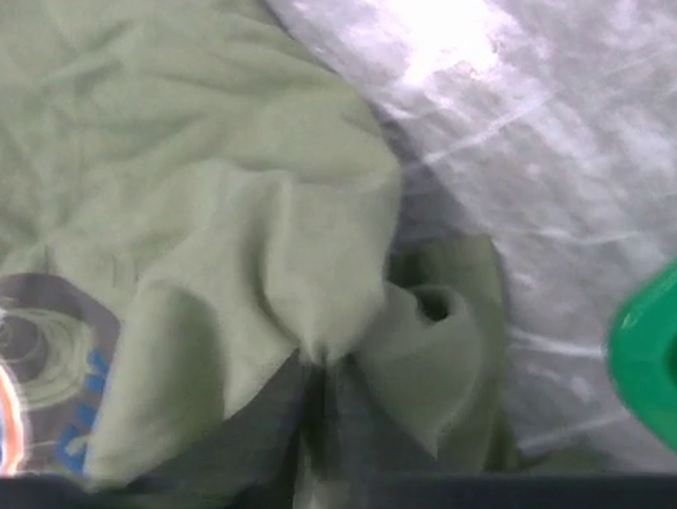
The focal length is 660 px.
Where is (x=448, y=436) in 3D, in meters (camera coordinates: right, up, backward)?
(0.030, -0.050, -0.179)

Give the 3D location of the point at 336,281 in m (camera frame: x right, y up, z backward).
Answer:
(0.000, -0.007, -0.157)

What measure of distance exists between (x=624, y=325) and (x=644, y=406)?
0.061ft

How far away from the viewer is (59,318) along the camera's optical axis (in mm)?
240

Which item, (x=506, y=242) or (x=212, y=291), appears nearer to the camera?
(x=212, y=291)

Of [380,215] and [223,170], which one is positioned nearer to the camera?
[380,215]

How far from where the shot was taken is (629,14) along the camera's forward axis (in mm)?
185

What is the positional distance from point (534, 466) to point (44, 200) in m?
0.20

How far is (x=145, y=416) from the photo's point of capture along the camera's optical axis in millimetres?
181

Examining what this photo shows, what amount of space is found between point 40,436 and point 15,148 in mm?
109

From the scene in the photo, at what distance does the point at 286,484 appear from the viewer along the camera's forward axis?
3.32 inches

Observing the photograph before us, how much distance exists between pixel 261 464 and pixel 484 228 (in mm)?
140

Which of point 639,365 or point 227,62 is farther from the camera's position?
point 227,62

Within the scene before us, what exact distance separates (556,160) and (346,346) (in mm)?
94

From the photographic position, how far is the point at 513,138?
0.20 meters

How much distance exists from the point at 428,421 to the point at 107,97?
0.15m

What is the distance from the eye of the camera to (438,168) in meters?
0.21

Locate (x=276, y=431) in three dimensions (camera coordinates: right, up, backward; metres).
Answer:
(-0.009, -0.026, -0.094)

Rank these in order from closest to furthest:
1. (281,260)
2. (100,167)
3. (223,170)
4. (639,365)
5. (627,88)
(639,365), (281,260), (627,88), (223,170), (100,167)

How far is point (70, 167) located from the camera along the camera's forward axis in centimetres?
23.6

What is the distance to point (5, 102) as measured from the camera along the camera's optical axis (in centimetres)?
24.0

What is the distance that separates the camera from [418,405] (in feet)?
0.55

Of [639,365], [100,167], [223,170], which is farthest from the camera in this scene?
[100,167]
